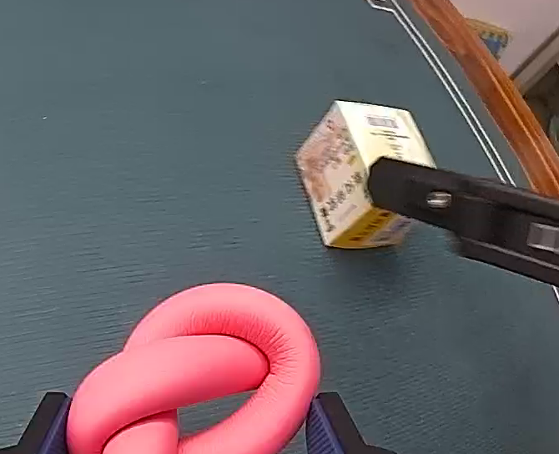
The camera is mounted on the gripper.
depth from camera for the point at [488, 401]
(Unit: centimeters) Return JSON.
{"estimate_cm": 24.3}
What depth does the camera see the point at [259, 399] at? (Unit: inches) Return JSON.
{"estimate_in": 4.6}
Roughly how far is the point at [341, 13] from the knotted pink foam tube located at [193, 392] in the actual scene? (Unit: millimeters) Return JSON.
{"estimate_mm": 321}
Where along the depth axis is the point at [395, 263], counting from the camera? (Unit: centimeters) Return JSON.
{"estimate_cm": 25.4}
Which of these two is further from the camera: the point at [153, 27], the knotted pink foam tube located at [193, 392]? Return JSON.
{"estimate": "point at [153, 27]"}
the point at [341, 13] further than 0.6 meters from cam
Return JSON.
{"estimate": false}
